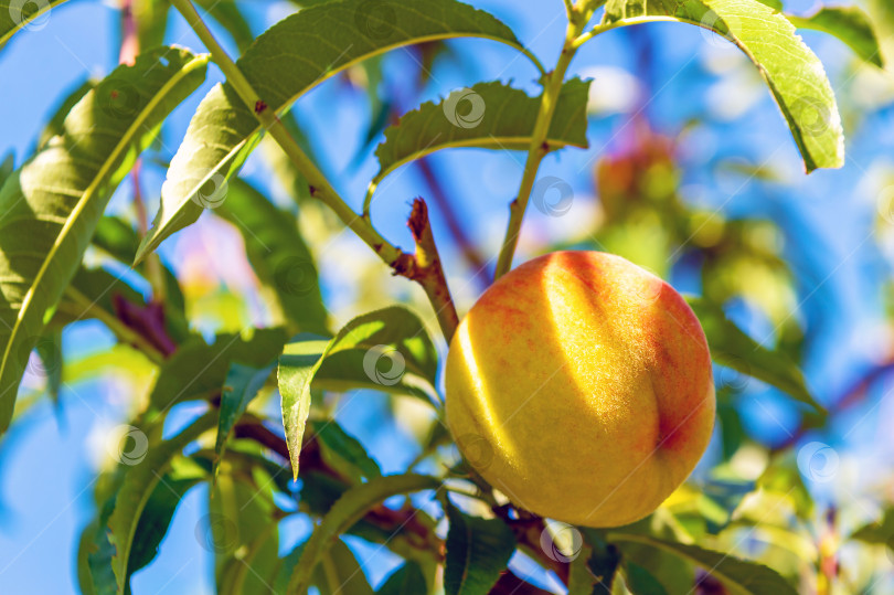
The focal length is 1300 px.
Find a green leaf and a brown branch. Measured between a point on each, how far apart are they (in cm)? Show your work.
Green leaf: pixel (482, 123), depth ≈ 36.4 cm
Brown branch: pixel (427, 268), depth ≈ 34.0 cm
Difference in the image plane ≈ 4.4 cm
Depth difference = 36.4 - 34.0 = 2.4 cm
Distance = √(difference in the image plane² + depth difference²) = √(4.4² + 2.4²) = 5.0 cm
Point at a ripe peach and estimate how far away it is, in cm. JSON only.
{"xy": [581, 389], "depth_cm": 30.9}
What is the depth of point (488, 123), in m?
0.365
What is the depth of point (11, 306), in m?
0.338
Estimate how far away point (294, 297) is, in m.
0.467
